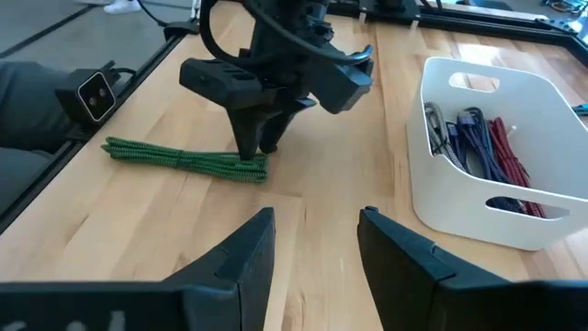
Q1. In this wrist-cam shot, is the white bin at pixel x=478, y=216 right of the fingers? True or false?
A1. true

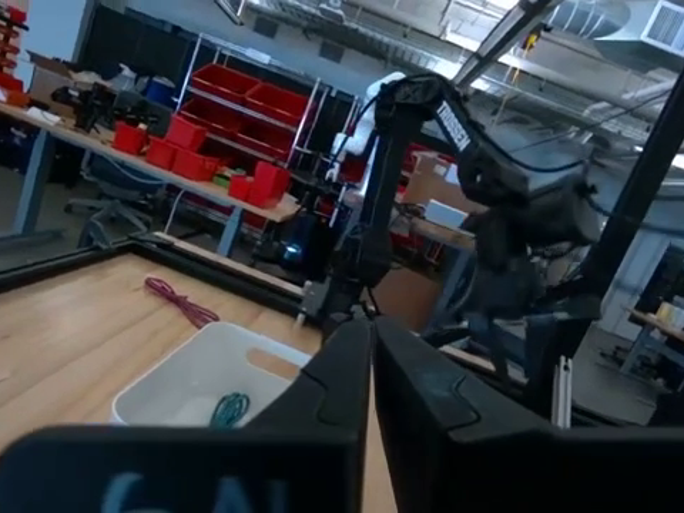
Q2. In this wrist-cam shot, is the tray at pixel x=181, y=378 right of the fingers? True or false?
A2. false

